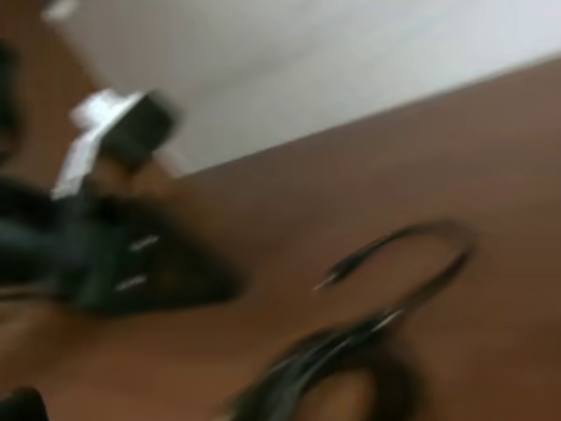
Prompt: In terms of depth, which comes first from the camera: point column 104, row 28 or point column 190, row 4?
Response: Point column 190, row 4

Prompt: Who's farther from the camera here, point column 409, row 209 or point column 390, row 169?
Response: Point column 390, row 169

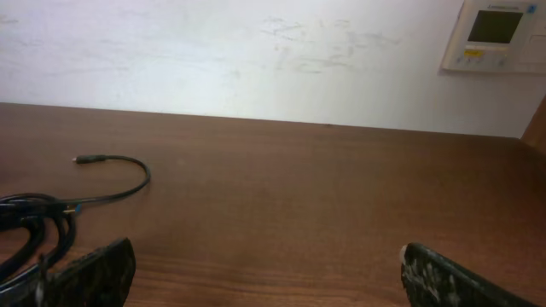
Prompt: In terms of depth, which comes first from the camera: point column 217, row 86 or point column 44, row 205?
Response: Point column 44, row 205

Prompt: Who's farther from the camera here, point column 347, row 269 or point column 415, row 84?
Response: Point column 415, row 84

